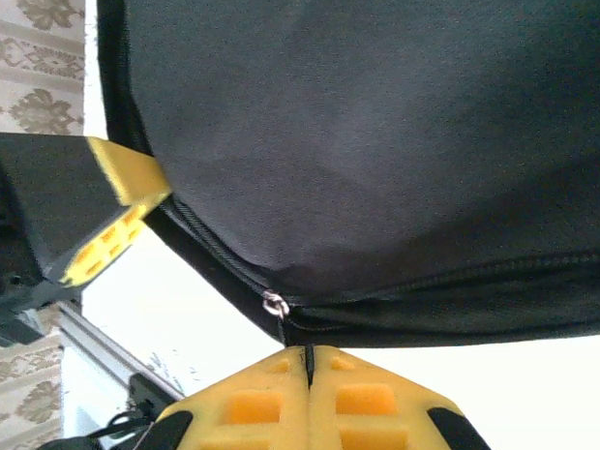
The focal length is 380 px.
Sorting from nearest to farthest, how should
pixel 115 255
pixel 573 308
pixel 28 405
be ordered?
pixel 573 308 → pixel 115 255 → pixel 28 405

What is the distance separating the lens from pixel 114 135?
206 millimetres

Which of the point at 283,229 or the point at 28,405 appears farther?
the point at 28,405

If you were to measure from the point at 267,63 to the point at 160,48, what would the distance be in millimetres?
62

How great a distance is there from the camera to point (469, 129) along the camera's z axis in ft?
0.39

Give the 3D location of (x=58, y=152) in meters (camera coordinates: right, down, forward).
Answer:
(-0.096, -0.029, 0.149)

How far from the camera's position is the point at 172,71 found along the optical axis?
169 mm

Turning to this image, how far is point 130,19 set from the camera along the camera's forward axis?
0.18m

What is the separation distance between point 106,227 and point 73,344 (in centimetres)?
49.6

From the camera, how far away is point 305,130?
0.466 ft

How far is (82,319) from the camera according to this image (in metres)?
0.51

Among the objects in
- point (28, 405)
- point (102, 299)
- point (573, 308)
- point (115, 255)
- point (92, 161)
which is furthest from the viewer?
point (28, 405)

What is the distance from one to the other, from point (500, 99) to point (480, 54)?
0.01 m

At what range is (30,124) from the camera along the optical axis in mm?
489

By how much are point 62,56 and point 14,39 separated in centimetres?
5.2

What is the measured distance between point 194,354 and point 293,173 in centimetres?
27.8

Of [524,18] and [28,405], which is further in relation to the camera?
[28,405]

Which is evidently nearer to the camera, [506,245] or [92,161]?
[506,245]

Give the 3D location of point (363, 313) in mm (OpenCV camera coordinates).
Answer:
(22, 31, 133)

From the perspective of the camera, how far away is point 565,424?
0.18 metres

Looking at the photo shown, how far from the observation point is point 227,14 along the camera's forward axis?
0.504 feet

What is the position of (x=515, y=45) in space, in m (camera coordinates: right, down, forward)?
(0.063, -0.053, 0.109)

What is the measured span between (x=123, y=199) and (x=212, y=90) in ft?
0.19
